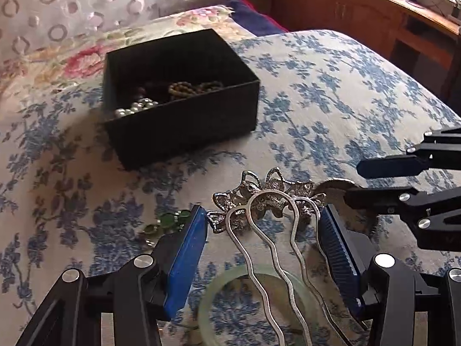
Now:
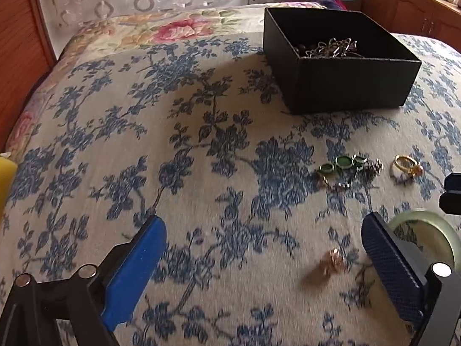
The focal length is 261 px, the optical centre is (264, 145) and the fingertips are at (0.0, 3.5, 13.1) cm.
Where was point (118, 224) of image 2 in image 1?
[10, 296]
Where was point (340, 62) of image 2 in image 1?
[157, 110]
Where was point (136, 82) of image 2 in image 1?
[12, 153]
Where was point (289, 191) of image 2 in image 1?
[118, 257]
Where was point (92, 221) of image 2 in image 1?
out of view
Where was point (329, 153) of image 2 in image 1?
[157, 209]
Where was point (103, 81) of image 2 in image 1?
out of view
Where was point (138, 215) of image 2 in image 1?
[19, 287]
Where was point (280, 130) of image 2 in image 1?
[114, 192]
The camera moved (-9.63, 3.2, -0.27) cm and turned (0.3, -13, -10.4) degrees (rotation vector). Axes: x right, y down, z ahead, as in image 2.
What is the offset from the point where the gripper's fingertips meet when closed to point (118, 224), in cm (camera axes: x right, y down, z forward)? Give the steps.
In image 1: (10, 296)
Lens distortion: too large to triangulate
Estimated depth ≈ 14.7 cm
Right of the camera ≈ -9.6 cm
Down from the camera ≈ 5.2 cm
Offset = (right, down, depth) − fingertips = (-9.6, 5.2, 14.7) − (0.0, 3.5, 13.1) = (-9.6, 1.7, 1.6) cm
Would closing now pinch that exact spot? no
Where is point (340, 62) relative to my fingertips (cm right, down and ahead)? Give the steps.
In image 1: (157, 110)
Lens distortion: too large to triangulate
Estimated depth ≈ 19.1 cm
Right of the camera ≈ 6.0 cm
Down from the camera ≈ -6.5 cm
Offset = (right, down, depth) − fingertips = (6.0, -6.5, 19.1) − (0.0, 3.5, 13.1) = (6.0, -10.0, 6.0) cm
Would closing now pinch that exact spot? no
